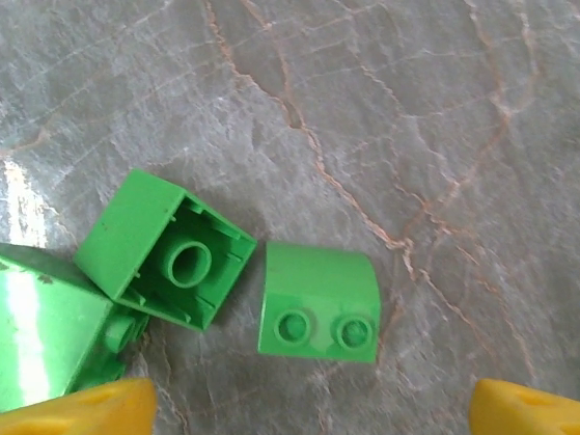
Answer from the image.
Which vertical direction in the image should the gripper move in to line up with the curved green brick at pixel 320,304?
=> up
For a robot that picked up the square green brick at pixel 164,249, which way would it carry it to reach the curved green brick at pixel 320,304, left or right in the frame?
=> right
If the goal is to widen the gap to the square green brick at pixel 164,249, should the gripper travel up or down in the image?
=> down
